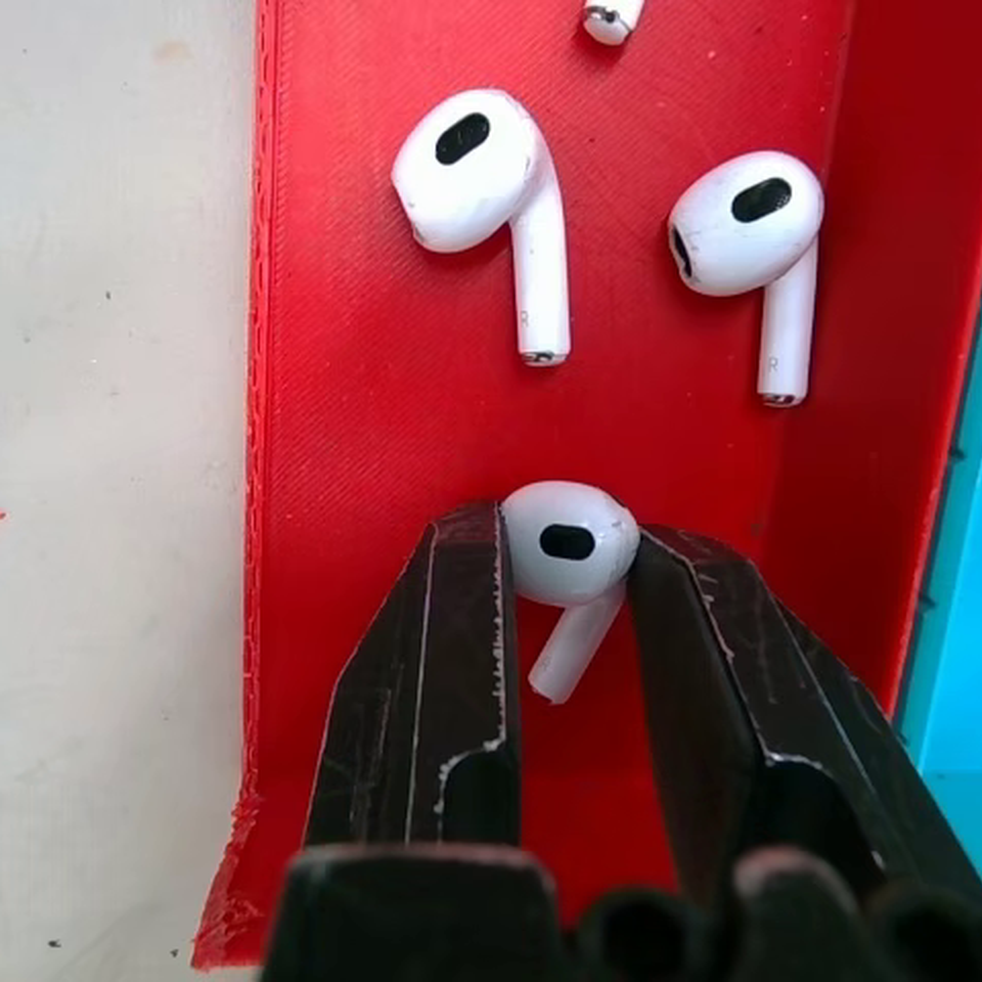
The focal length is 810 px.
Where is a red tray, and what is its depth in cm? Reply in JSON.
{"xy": [395, 408], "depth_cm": 10.6}
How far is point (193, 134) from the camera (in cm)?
9.6
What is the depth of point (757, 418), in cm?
11.4
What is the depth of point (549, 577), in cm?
9.4
